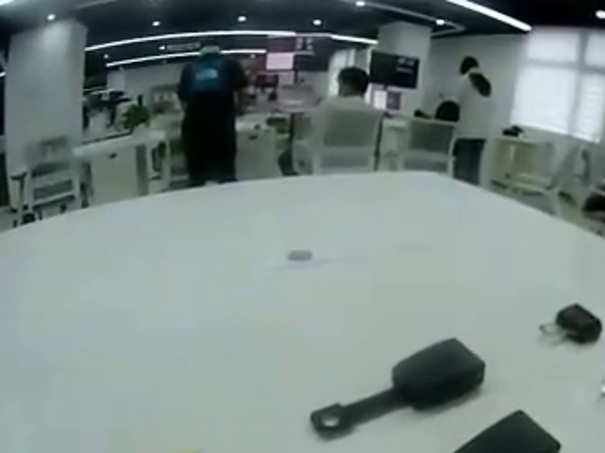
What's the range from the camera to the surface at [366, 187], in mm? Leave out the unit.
1042
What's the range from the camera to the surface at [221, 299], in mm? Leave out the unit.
472
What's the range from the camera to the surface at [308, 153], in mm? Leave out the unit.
3164
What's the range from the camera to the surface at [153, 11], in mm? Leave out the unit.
4759
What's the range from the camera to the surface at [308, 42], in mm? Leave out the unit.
3714
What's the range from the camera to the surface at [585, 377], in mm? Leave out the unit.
288
